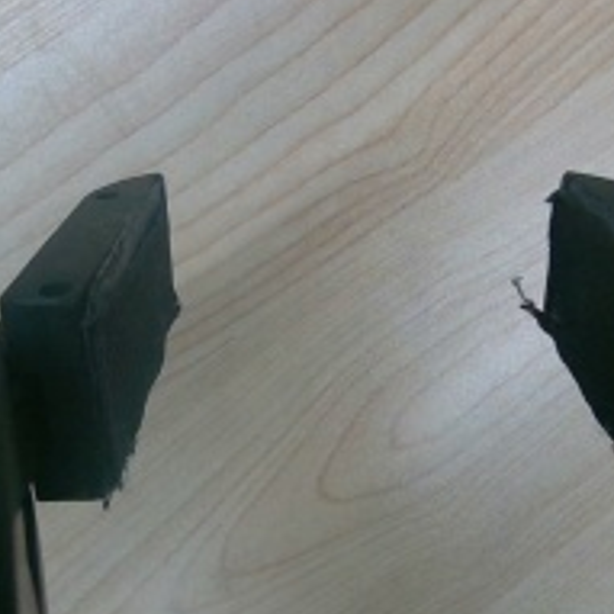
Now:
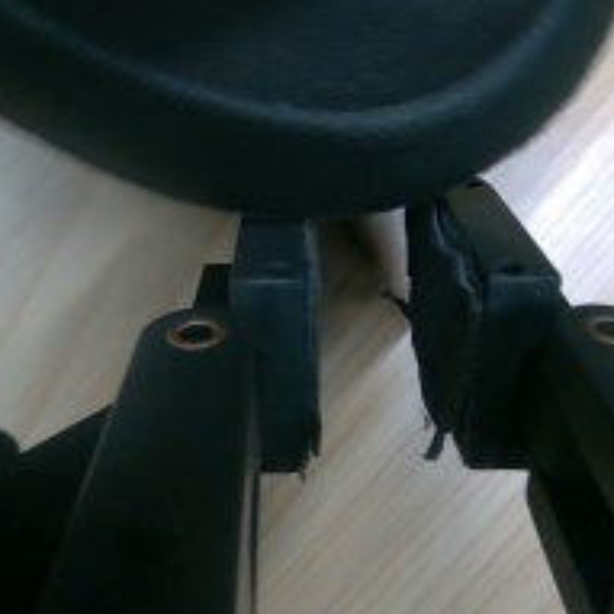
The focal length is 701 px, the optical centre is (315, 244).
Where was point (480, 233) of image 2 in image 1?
on the gripper
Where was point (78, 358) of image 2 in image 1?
out of view
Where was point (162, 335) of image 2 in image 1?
on the gripper
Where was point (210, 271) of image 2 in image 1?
on the gripper
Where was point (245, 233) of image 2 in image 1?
on the gripper
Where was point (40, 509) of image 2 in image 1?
on the gripper
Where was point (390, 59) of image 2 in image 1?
out of view
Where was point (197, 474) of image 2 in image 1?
on the gripper
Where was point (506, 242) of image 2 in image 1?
on the gripper
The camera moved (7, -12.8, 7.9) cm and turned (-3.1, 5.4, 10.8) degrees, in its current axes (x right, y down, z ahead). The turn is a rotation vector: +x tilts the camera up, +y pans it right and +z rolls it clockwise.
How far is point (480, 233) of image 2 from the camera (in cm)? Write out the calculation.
In image 1: it moves with the camera, so can't triangulate
Estimated depth: about 8.3 cm
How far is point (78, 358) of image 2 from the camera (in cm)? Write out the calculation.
In image 1: out of view, so can't triangulate
Estimated depth: about 10.6 cm
